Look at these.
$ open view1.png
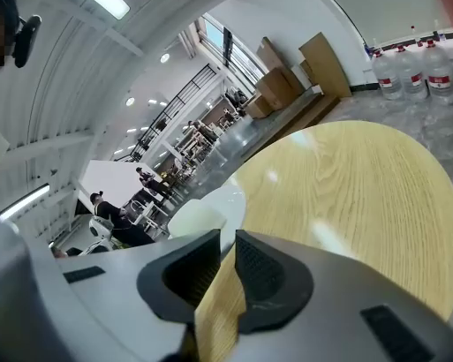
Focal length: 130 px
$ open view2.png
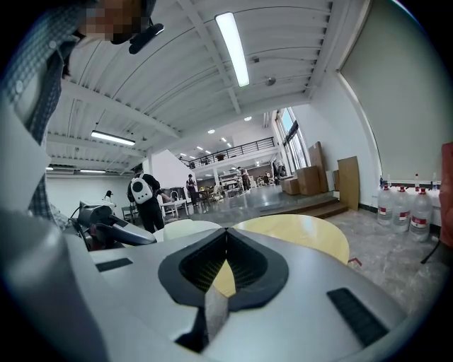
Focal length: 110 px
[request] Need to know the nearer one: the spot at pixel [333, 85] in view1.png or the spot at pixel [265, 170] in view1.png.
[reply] The spot at pixel [265, 170] in view1.png.
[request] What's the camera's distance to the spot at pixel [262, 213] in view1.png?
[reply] 0.27 m.
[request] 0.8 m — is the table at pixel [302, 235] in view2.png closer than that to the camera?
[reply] Yes.
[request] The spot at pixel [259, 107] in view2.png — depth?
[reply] 2.32 m.
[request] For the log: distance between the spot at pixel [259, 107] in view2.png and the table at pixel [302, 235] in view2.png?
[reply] 2.83 m.
